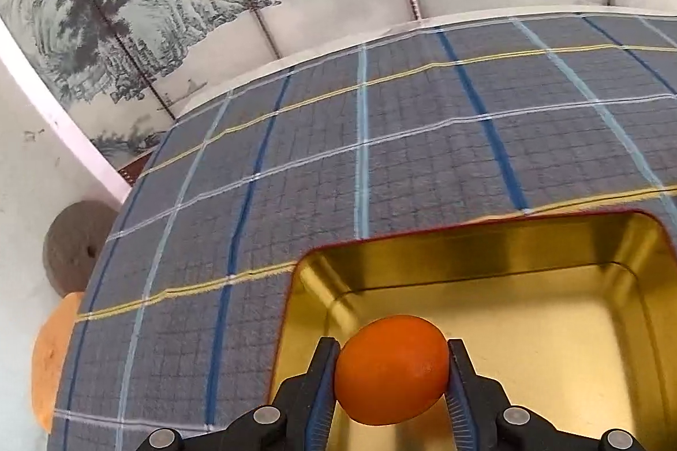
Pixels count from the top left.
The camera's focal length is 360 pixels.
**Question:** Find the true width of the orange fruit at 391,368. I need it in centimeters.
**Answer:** 3.4 centimeters.

